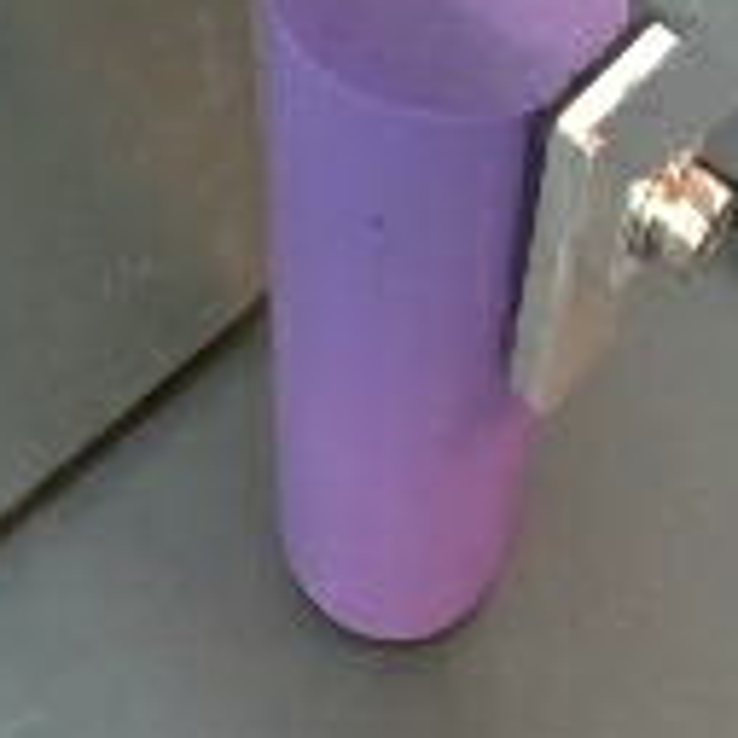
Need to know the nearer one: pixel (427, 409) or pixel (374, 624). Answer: pixel (427, 409)
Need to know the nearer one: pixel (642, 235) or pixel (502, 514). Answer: pixel (642, 235)
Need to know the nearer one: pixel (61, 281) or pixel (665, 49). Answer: pixel (665, 49)
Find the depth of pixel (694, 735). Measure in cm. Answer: 18.4 cm
